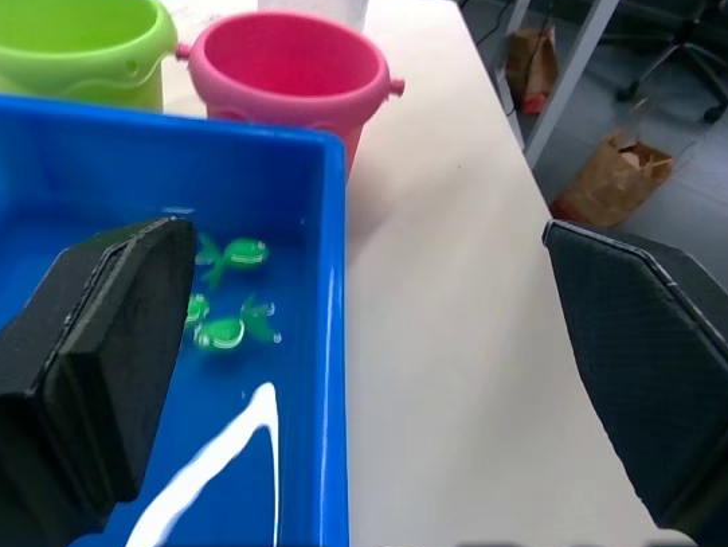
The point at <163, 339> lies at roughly 7.8 centimeters from the camera.
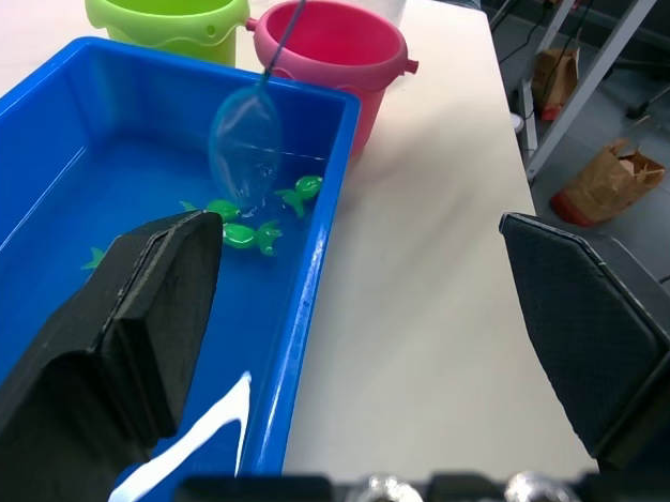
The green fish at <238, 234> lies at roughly 22.2 centimeters from the camera.
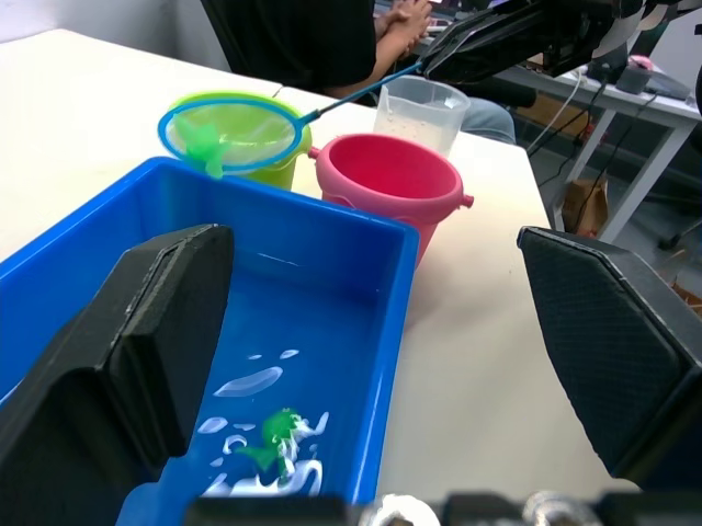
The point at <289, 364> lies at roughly 23.4 centimeters from the camera.
